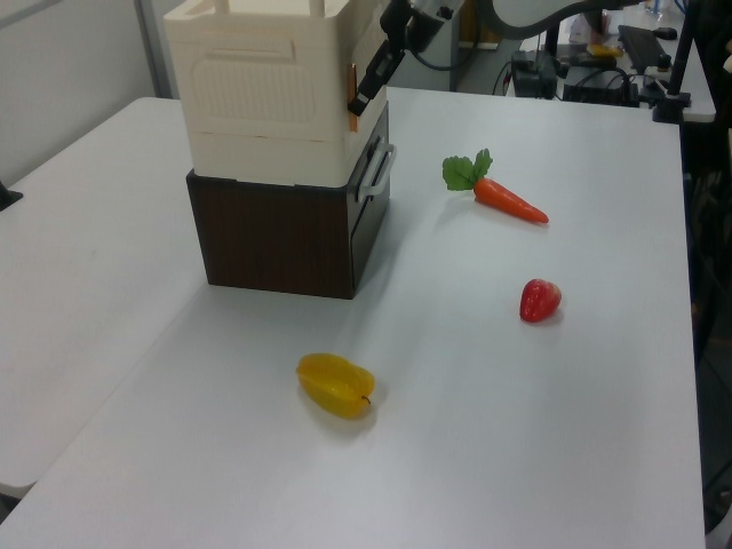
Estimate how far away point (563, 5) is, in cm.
77.4
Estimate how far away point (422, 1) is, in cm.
88.0
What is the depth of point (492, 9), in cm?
78.8
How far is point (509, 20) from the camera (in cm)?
78.6
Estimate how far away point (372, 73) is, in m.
0.931
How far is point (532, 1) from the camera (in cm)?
76.9
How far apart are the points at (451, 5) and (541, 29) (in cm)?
14.2
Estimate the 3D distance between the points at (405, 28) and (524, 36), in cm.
17.4
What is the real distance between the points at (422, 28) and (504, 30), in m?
0.143
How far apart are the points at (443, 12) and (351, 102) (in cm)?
19.2
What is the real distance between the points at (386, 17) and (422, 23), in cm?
5.3
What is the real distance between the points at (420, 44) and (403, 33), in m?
0.028
